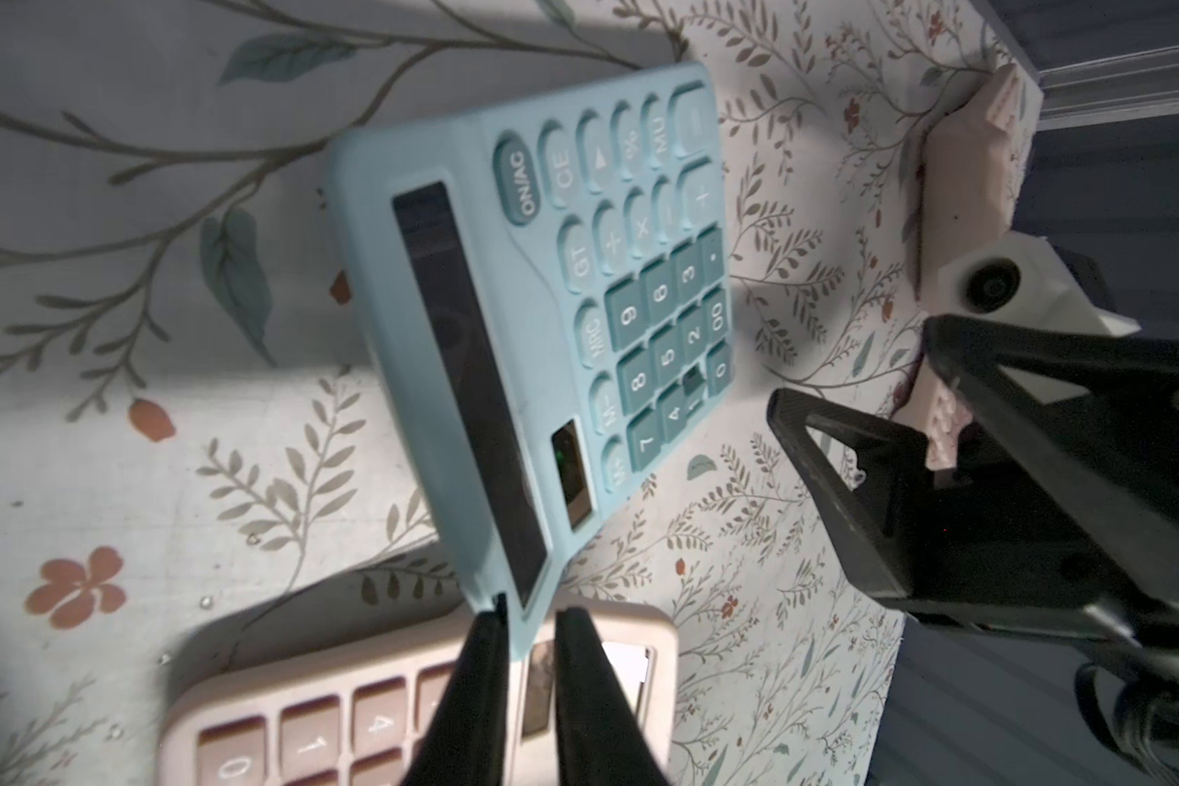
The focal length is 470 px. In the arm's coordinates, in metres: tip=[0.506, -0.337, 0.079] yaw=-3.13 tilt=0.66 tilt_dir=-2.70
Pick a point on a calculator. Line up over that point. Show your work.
Calculator: pixel (533, 235)
Going straight down, the gripper lands at: (496, 601)
Error right in the image ≈ 0.016 m
Error up in the image ≈ 0.074 m
Image right, in the arm's axes = (cos(yaw), sin(yaw)) = (cos(-3.13), sin(-3.13)) = (-1.000, -0.012)
Image up, in the arm's axes = (-sin(yaw), cos(yaw)) = (0.012, -1.000)
Move = error right × image right + error up × image up = 0.016 × (-1.000, -0.012) + 0.074 × (0.012, -1.000) = (-0.015, -0.074) m
New position = tip + move = (0.506, -0.337) + (-0.015, -0.074) = (0.491, -0.411) m
Length of the move = √((-0.015)² + (-0.074)²) = 0.076 m
Lined up already (within 0.02 m)? 0.076 ≥ 0.02, so no
